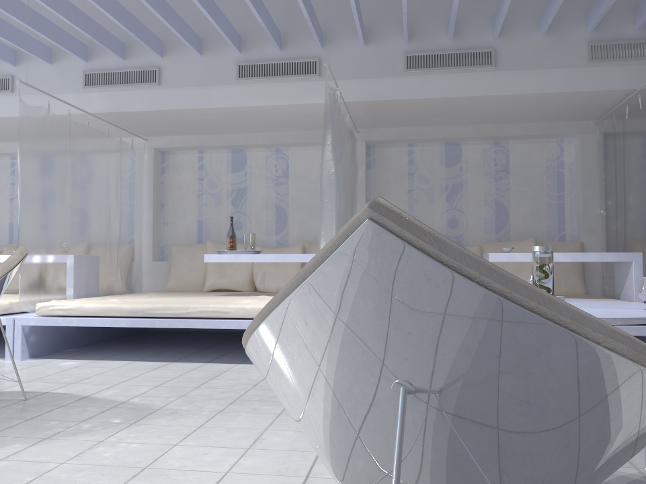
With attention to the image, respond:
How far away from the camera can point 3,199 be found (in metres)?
6.64

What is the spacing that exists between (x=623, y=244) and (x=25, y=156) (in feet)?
15.0

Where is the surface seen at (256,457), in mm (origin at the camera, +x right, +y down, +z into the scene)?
(-229, 741, 2051)

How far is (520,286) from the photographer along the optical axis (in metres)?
0.83

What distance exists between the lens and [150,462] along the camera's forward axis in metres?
2.00

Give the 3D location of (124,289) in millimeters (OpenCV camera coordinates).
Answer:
(-1882, 451, 5630)

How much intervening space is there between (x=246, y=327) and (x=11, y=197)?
419 centimetres

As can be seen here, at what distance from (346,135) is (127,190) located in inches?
94.5

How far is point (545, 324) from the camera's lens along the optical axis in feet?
2.70

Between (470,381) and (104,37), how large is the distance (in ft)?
15.8

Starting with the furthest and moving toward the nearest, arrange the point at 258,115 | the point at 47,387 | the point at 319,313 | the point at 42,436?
the point at 258,115
the point at 47,387
the point at 42,436
the point at 319,313

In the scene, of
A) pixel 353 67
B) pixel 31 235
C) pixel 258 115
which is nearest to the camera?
pixel 31 235

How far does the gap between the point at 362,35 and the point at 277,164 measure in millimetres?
1886

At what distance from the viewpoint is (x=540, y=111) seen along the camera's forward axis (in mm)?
5187

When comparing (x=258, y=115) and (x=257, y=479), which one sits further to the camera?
(x=258, y=115)

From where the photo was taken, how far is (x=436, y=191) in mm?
5920

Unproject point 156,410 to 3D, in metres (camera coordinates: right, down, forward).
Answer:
(-0.76, 0.77, 2.71)

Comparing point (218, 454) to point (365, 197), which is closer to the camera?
point (218, 454)

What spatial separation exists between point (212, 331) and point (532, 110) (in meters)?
3.63

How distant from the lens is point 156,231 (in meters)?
6.25

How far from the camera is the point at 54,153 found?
183 inches

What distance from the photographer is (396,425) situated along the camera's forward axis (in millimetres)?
987

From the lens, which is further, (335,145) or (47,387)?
(335,145)
